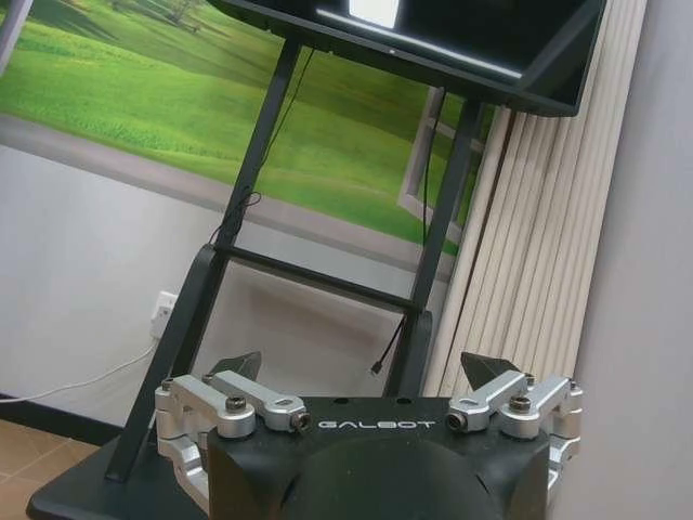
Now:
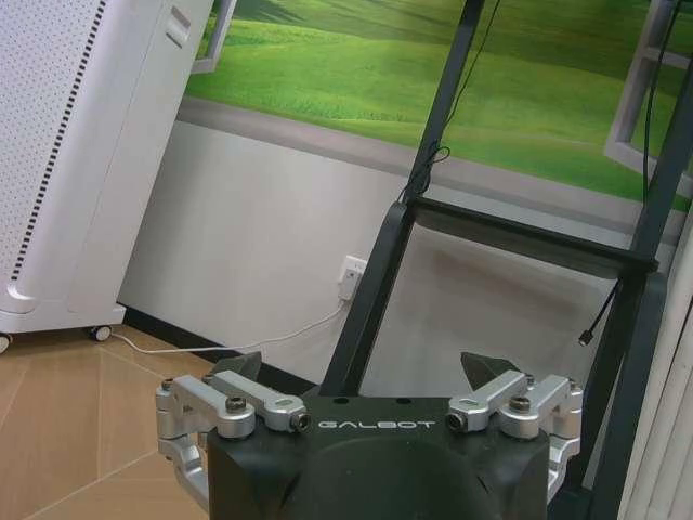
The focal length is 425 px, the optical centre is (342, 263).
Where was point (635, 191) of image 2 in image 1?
[418, 236]
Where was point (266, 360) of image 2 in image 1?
[68, 406]
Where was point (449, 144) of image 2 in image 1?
[264, 186]
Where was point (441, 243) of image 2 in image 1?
[256, 279]
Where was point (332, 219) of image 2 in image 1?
[145, 253]
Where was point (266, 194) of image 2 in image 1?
[68, 223]
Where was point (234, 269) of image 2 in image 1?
[25, 306]
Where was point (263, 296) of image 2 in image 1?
[62, 336]
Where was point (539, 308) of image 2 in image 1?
[344, 339]
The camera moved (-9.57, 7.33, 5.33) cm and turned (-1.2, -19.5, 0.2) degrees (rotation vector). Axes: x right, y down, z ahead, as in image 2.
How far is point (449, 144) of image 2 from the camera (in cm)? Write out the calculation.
In image 1: (264, 186)
Lens distortion: small
Corrected for the turn = (264, 186) rotated by (1.2, 19.5, -0.2) degrees = (410, 177)
Parallax in x = 410 − 449 = -39 px
Pixels from centre = 410 − 342 = 68 px
Depth = (focal length × move right − pixels from centre × move ahead) / parallax = (425 × (-9.57) − 68 × 5.33) / (-39) = (-4067.25 − 362.44) / (-39) = -4429.69 / (-39) = 113.6 cm
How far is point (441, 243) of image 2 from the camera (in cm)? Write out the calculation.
In image 1: (256, 279)
Lens distortion: small
Corrected for the turn = (256, 279) rotated by (1.2, 19.5, -0.2) degrees = (402, 270)
Parallax in x = 402 − 441 = -39 px
Pixels from centre = 402 − 342 = 60 px
Depth = (focal length × move right − pixels from centre × move ahead) / parallax = (425 × (-9.57) − 60 × 5.33) / (-39) = (-4067.25 − 319.8) / (-39) = -4387.05 / (-39) = 112.5 cm
